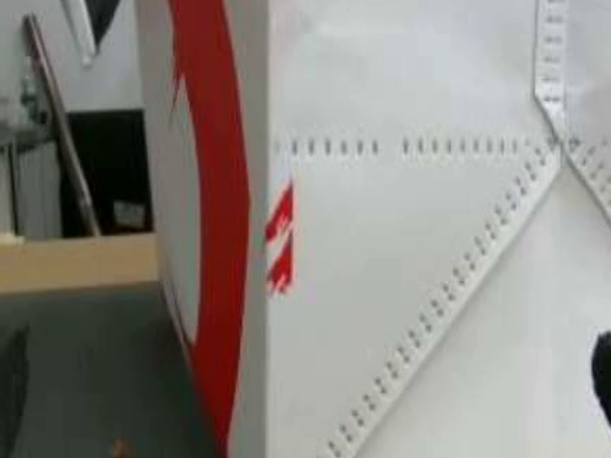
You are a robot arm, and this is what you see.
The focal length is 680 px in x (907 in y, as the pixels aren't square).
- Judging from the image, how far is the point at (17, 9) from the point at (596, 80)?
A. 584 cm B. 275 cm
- B
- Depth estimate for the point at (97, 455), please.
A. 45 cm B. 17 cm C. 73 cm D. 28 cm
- D
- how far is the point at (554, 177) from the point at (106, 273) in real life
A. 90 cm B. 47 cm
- B
